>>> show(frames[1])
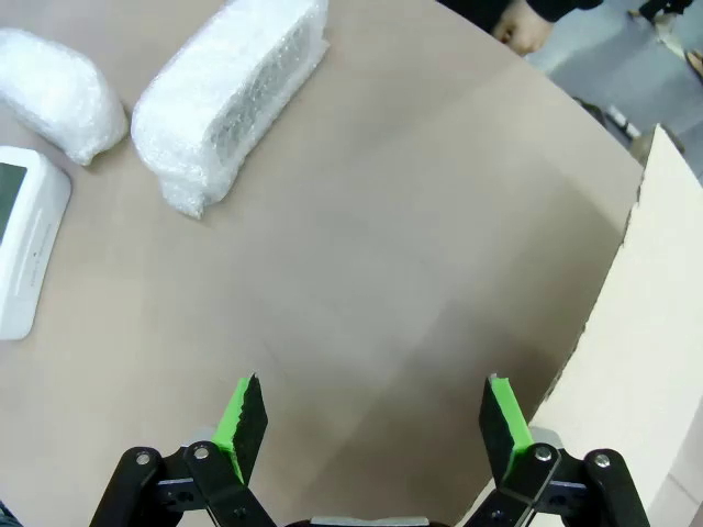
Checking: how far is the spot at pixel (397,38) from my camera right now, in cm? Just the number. 29.5
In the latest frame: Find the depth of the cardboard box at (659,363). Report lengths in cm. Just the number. 14.7
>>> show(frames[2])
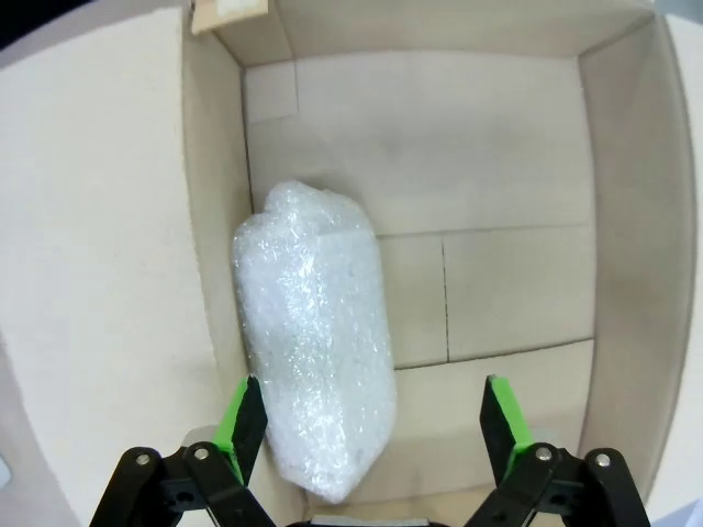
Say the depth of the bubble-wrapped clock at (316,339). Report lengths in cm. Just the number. 18.4
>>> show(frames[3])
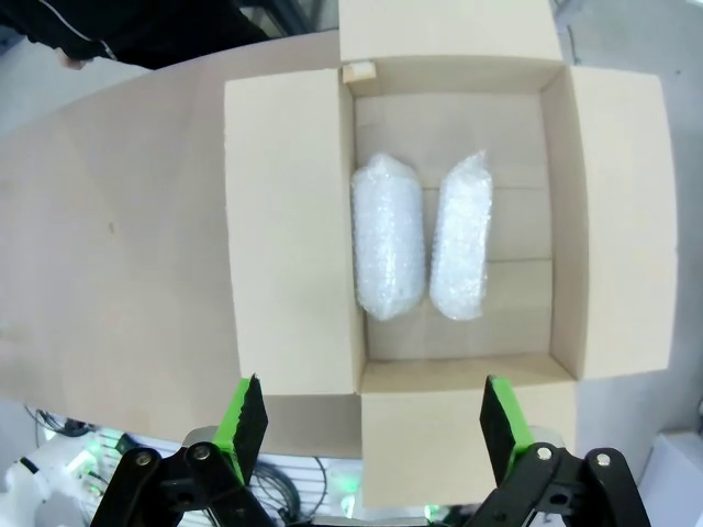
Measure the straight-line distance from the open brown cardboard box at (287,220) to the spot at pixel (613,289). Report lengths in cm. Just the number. 35.1
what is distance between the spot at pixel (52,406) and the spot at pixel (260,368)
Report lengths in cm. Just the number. 59.8
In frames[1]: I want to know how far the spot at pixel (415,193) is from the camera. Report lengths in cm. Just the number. 27.2
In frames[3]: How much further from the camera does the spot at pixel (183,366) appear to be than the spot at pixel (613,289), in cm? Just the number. 19.9
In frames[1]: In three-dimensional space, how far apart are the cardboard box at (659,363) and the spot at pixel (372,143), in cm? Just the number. 22.9
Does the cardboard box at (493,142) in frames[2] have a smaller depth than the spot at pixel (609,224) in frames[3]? yes
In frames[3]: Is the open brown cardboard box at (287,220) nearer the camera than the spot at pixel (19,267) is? yes
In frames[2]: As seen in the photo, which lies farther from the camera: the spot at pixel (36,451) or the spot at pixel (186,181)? spot at pixel (36,451)
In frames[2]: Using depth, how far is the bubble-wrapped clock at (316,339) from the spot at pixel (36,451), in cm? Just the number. 37.6
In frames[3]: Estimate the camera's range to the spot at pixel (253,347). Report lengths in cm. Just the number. 40.6
